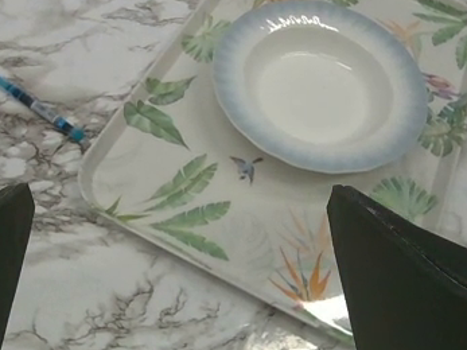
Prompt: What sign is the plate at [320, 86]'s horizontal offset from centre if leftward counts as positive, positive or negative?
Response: negative

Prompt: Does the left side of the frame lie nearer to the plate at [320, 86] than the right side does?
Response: no

